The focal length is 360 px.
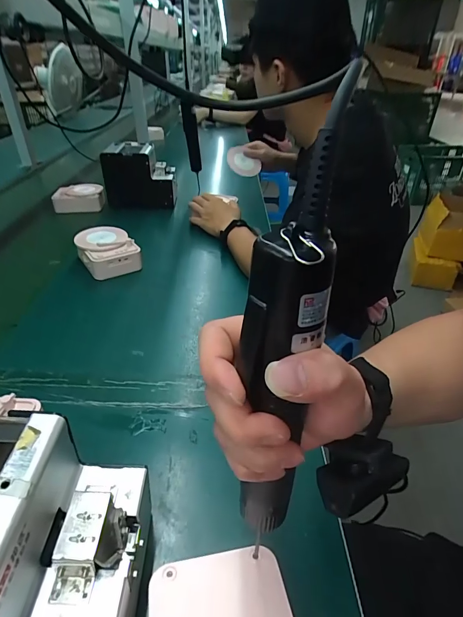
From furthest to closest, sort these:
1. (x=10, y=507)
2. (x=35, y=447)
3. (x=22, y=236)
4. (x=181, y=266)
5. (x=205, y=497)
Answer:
(x=22, y=236)
(x=181, y=266)
(x=205, y=497)
(x=35, y=447)
(x=10, y=507)

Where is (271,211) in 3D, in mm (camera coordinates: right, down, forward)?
(325, -780, 2864)

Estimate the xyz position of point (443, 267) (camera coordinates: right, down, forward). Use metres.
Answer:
(1.198, -0.230, 2.009)

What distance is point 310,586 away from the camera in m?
0.304

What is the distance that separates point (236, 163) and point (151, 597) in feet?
3.176

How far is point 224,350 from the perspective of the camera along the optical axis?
0.186 metres

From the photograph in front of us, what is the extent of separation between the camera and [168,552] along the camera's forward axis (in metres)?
0.318

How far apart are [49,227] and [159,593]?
0.963 meters

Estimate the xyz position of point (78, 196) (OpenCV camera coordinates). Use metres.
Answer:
(-0.418, -0.308, 0.974)

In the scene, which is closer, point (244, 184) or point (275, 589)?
point (275, 589)

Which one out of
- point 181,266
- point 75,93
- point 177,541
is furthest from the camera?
point 75,93

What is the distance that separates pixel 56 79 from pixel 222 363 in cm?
251.2

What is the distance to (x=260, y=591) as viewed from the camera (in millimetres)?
261

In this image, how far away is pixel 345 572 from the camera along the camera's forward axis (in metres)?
0.308

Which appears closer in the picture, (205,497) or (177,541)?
(177,541)

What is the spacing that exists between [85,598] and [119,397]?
243mm

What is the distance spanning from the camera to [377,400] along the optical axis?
24.1cm

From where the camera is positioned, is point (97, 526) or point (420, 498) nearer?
point (97, 526)

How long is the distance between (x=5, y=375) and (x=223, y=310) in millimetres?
333

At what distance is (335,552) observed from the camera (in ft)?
1.048

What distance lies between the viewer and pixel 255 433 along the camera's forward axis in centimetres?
18.1

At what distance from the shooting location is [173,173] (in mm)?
978

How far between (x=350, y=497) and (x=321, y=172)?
204 millimetres
